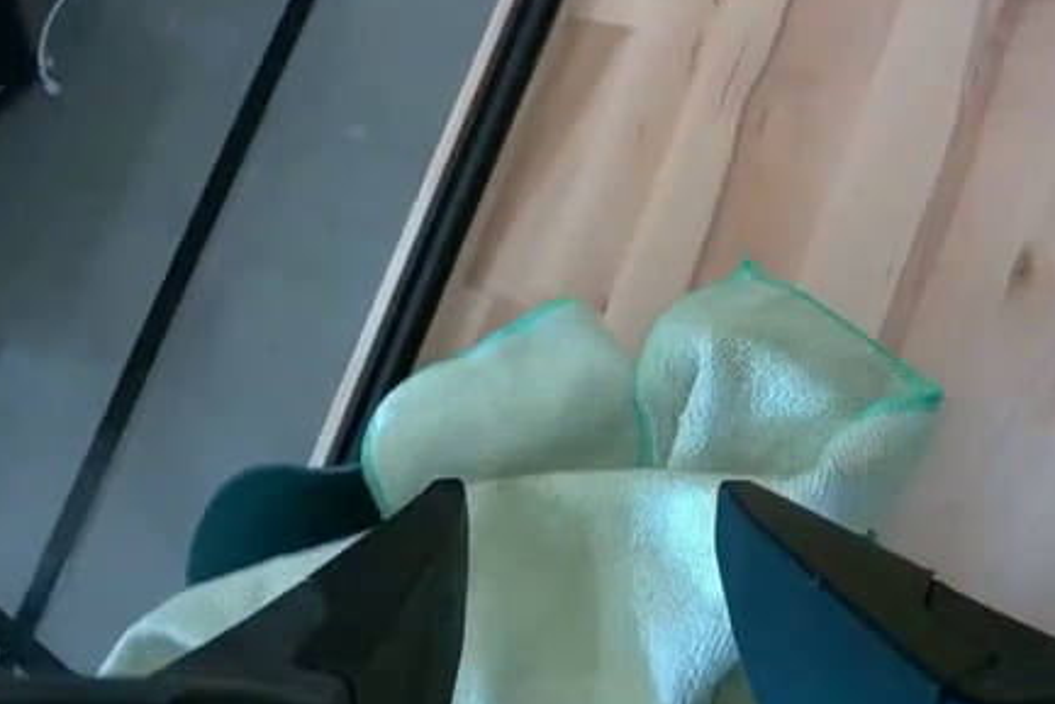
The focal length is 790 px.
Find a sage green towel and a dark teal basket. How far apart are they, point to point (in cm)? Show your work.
Sage green towel: at (715, 393), depth ≈ 27.5 cm
Dark teal basket: at (264, 527), depth ≈ 35.3 cm
Difference in the image plane ≈ 19.3 cm
Depth difference = 35.3 − 27.5 = 7.8 cm
Total distance = √(difference in the image plane² + depth difference²) = √(19.3² + 7.8²) = 20.8 cm
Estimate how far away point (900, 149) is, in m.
0.387
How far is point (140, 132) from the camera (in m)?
1.874
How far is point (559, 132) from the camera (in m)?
0.456
